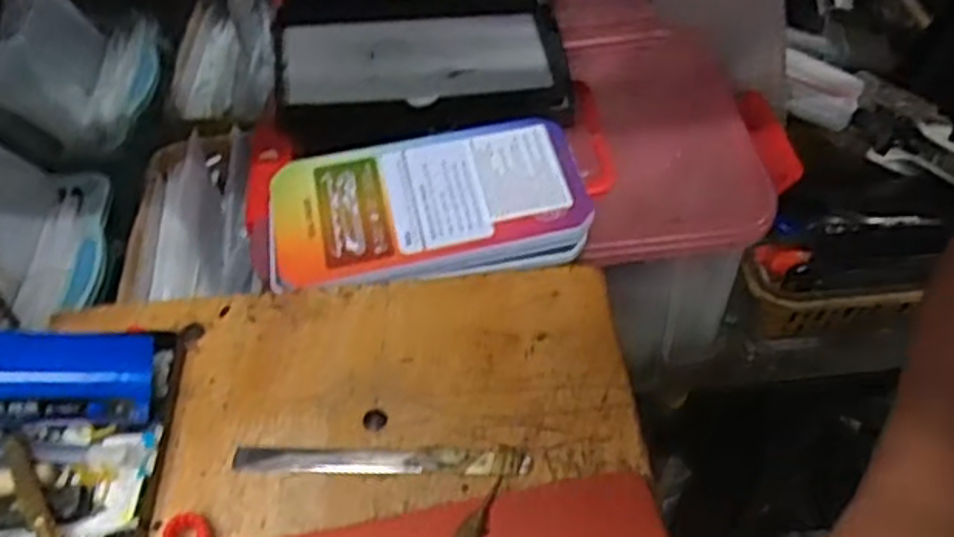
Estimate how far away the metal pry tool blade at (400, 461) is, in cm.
37.0
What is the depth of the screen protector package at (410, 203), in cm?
49.5
